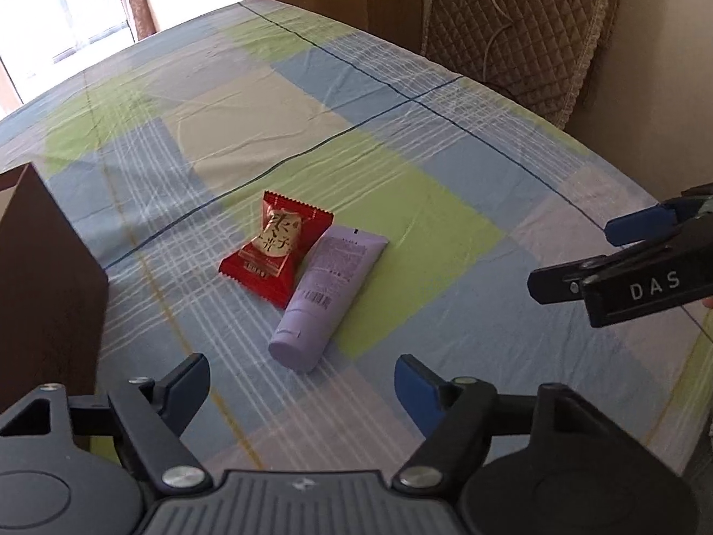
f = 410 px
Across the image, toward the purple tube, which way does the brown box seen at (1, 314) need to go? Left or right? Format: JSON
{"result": "right"}
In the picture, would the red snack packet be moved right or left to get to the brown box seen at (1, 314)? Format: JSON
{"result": "left"}
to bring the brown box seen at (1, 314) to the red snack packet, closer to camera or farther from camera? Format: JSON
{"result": "farther"}
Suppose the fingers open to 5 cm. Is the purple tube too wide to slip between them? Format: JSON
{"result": false}
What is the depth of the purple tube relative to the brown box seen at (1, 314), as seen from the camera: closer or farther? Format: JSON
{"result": "farther"}
